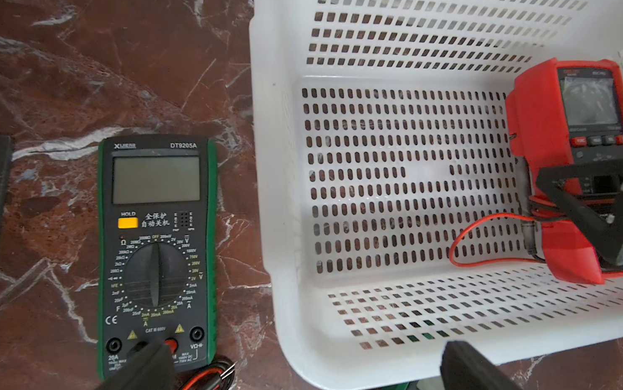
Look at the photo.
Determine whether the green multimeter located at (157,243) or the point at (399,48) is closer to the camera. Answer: The green multimeter located at (157,243)
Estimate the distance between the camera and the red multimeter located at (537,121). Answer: 26 cm
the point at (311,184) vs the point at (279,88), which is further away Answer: The point at (311,184)
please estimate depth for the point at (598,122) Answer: 24 cm
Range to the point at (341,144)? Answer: 28 cm
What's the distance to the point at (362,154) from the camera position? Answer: 28 cm
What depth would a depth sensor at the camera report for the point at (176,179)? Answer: 22 cm
